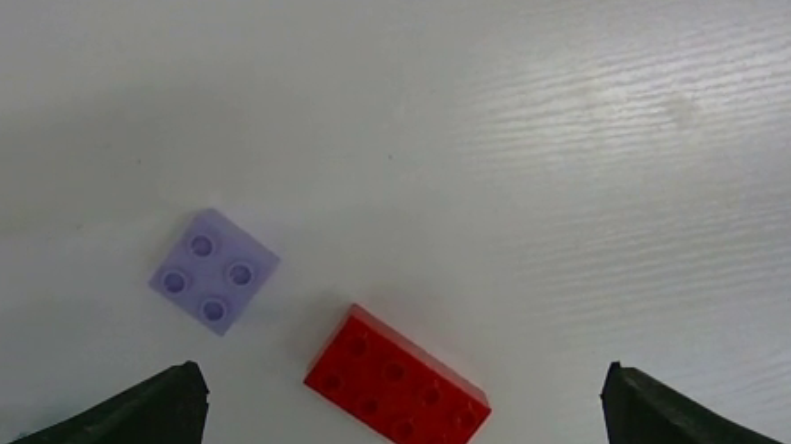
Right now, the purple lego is 116 mm from the gripper tips.
